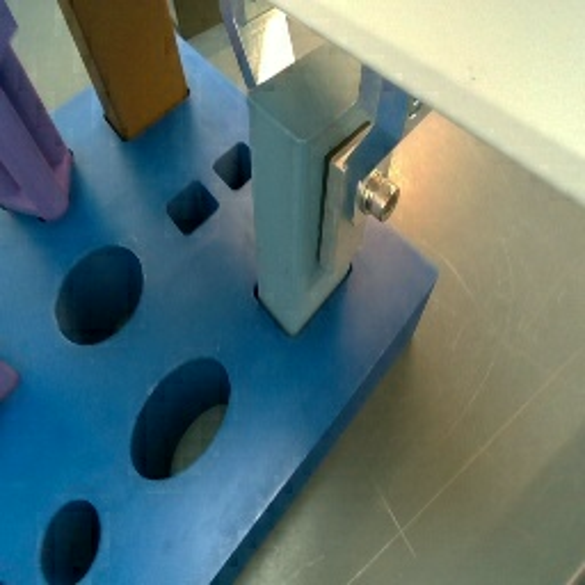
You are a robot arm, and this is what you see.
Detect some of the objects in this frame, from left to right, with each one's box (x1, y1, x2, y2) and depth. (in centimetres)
1. blue board with holes: [0, 46, 436, 585], 17.1 cm
2. purple plastic block: [0, 0, 73, 219], 18.1 cm
3. orange rectangular block: [59, 0, 187, 139], 20.3 cm

